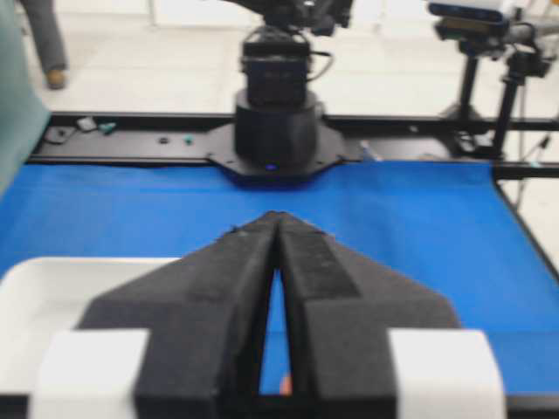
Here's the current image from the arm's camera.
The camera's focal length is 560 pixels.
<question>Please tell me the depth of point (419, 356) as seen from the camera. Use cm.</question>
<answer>Estimated at 7.2 centimetres.</answer>
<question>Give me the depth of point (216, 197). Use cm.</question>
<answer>It's 70.7 centimetres away.</answer>
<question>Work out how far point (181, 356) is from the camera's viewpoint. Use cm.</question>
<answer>The depth is 7.3 centimetres.</answer>
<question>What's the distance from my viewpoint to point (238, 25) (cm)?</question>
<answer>Close to 453.0 centimetres.</answer>
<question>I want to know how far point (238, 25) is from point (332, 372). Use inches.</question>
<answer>I get 185.4 inches.</answer>
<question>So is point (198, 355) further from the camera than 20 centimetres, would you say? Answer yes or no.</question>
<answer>no</answer>
